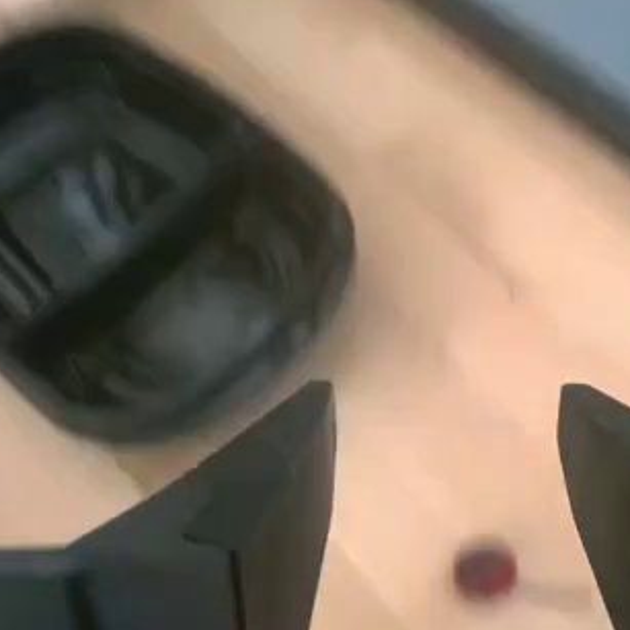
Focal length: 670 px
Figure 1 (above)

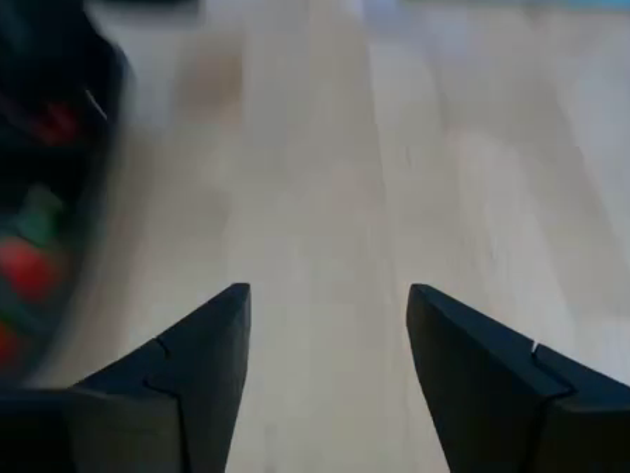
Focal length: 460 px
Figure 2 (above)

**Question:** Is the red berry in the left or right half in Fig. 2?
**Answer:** left

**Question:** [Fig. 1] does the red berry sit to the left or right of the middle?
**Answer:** right

